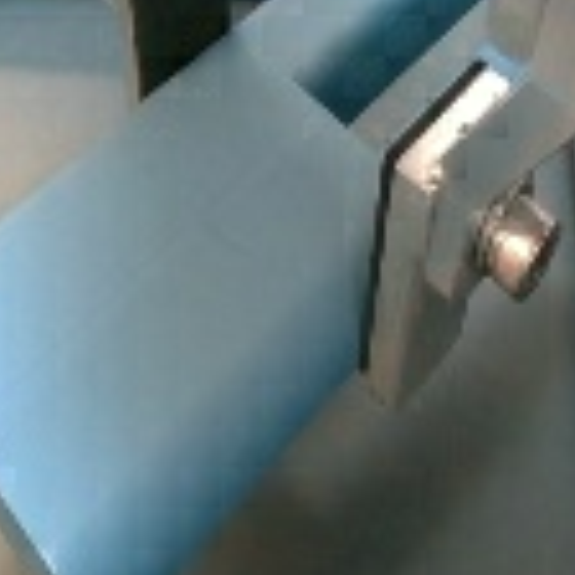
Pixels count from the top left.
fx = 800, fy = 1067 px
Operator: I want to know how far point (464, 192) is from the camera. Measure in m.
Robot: Estimated at 0.113 m.
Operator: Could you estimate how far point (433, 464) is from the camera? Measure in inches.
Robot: About 7.2 in from the camera.
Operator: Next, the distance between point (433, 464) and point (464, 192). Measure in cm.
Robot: About 8.1 cm apart.
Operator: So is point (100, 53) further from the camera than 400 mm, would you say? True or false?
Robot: False.
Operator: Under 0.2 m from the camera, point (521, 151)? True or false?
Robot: True.
